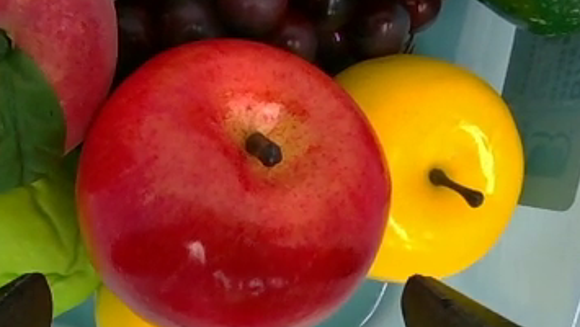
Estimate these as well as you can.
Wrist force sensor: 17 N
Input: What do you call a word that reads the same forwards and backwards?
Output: A palindrome
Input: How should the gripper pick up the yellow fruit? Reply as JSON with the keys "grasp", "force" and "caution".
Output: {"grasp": "close the fingers around its rounded sides", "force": "gentle", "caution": "its glossy surface may be slippery, and other fruit is touching it"}
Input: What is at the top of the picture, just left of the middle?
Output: Dark grapes
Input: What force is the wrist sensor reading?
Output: 17 N
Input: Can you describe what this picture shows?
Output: A close view from above of shiny, possibly artificial fruit, with a large red apple in the middle, a yellow fruit beside it, dark grapes behind and gripper fingertips at the lower corners.
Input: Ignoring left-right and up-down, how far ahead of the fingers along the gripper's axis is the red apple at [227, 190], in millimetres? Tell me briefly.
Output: Estimated 12 millimeters.
